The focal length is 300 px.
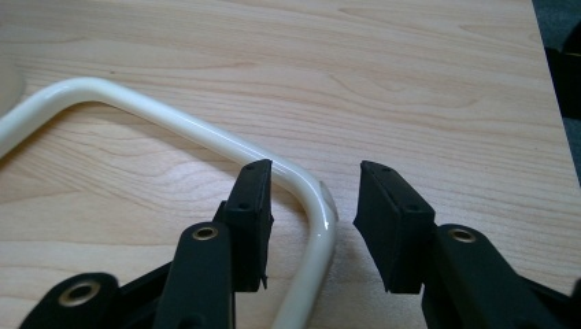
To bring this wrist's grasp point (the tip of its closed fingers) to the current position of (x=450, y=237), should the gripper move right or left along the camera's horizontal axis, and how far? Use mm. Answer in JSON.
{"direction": "right", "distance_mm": 27}

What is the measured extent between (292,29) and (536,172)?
0.150 metres

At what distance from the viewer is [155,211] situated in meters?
0.128

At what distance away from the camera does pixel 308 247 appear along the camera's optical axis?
97mm

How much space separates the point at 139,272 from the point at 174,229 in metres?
0.020

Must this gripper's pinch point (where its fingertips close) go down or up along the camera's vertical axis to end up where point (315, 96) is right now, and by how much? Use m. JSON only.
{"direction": "up", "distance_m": 0.042}

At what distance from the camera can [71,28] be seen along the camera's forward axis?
0.635 feet

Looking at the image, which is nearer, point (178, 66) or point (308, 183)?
point (308, 183)

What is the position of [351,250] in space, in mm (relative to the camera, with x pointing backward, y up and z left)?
(-116, -34, -24)

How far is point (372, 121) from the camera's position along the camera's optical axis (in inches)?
5.87

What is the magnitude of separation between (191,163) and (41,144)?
0.078m

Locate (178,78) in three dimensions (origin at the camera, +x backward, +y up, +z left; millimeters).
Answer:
(-167, 48, 63)

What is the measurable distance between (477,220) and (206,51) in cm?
16.7

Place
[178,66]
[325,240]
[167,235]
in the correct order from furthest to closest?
[178,66] > [167,235] > [325,240]

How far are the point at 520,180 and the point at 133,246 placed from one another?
16.8 centimetres

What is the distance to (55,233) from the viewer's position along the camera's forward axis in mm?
124

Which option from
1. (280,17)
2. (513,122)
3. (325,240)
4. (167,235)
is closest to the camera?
(325,240)

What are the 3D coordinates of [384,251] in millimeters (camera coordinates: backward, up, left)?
(-78, -23, -25)

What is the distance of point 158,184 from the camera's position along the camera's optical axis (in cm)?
13.4

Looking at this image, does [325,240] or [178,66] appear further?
[178,66]

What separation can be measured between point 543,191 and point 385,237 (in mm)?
99

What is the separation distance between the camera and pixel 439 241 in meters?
0.066

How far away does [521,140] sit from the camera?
14.1 cm

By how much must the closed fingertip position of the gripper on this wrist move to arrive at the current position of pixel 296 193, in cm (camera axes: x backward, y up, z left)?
(0.8, -0.4, 0.7)

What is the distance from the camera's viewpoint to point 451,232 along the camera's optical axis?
6.8 centimetres

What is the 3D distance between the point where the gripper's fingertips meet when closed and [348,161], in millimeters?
33

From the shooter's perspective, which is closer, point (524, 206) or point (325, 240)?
point (325, 240)
